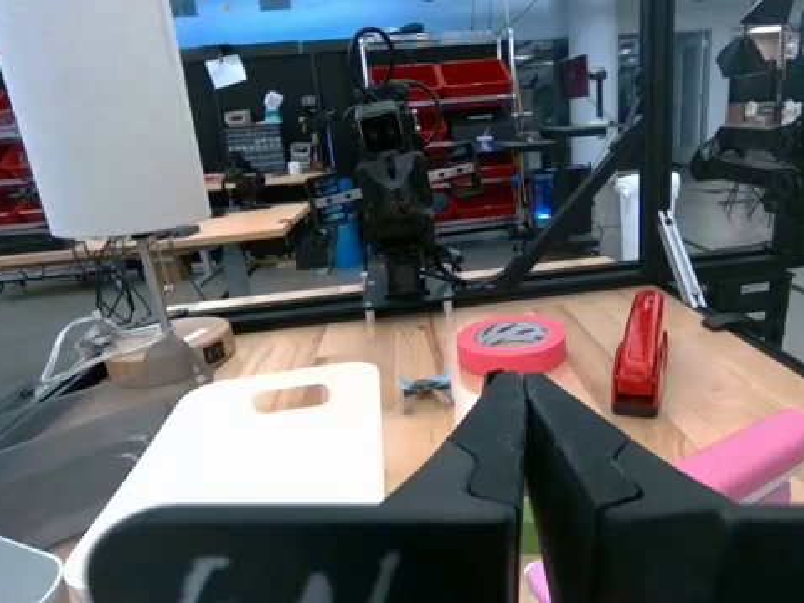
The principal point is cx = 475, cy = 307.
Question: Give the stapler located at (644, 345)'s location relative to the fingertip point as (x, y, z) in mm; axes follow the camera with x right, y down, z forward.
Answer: (142, 16, 378)

